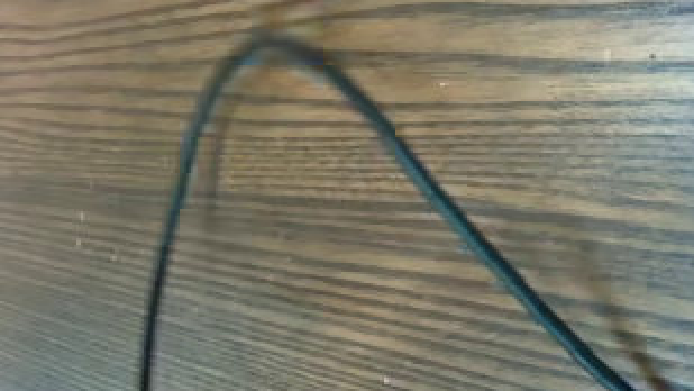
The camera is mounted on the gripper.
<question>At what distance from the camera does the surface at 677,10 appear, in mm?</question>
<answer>I'd say 119 millimetres.</answer>
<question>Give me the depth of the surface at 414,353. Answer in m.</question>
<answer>Approximately 0.168 metres.</answer>
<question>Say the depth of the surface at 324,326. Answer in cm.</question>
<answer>Somewhere near 18.6 centimetres.</answer>
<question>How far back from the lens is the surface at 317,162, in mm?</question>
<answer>I'd say 177 millimetres.</answer>
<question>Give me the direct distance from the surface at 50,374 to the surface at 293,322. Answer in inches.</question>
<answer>The distance is about 5.7 inches.</answer>
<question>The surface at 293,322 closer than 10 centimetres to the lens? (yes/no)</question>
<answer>No.</answer>
